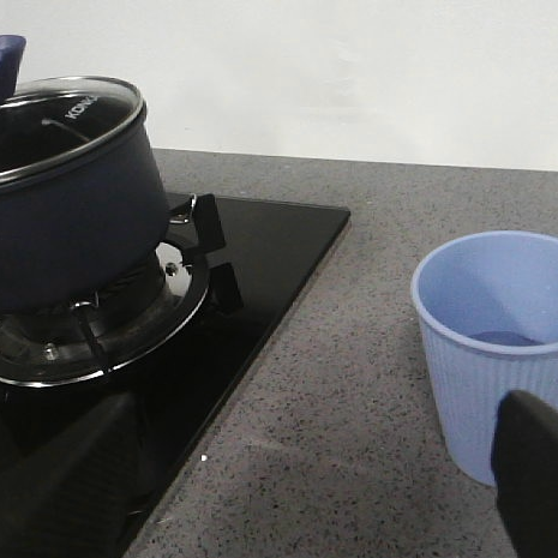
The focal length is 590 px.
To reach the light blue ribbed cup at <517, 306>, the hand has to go right.
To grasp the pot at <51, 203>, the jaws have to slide left.
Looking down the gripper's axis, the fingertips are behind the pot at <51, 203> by 21.3 centimeters.
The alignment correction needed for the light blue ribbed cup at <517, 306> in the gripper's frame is 10.1 centimeters right and 4.9 centimeters down.
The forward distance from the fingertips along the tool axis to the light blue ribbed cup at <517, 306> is 17.5 centimeters.
